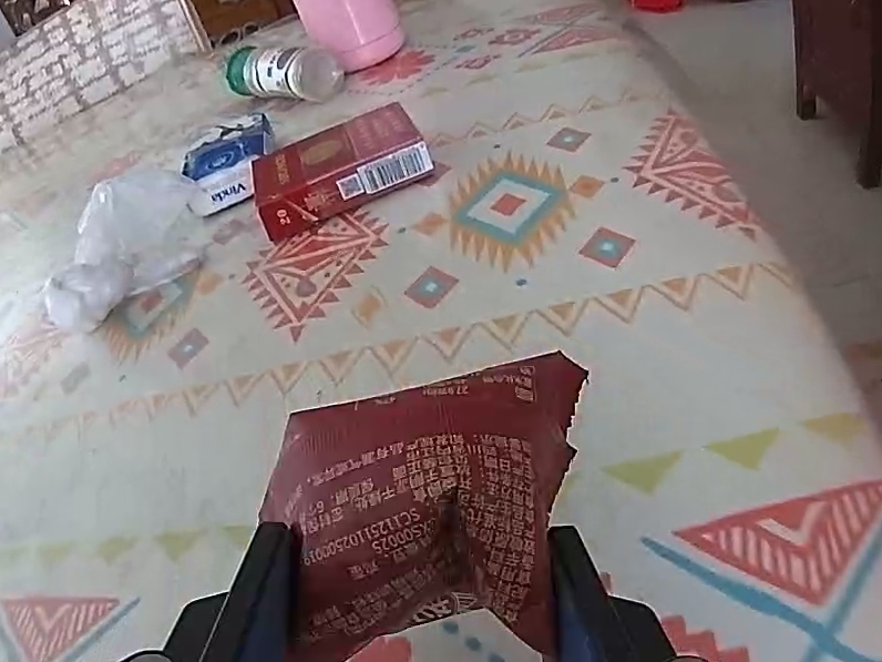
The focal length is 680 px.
Operator: Need depth of the red box seen at [366, 156] from the camera.
Options: 31.4 centimeters | 17.4 centimeters
Robot: 31.4 centimeters
Operator: Along its longest axis, how long is the red box seen at [366, 156]?
Options: 13.7 centimeters | 5.4 centimeters | 8.6 centimeters
Robot: 8.6 centimeters
Operator: Can you measure the red wrapper seen at [414, 497] to the red box seen at [366, 156]?
Options: 13.8 centimeters | 7.9 centimeters | 42.1 centimeters | 24.1 centimeters
Robot: 24.1 centimeters
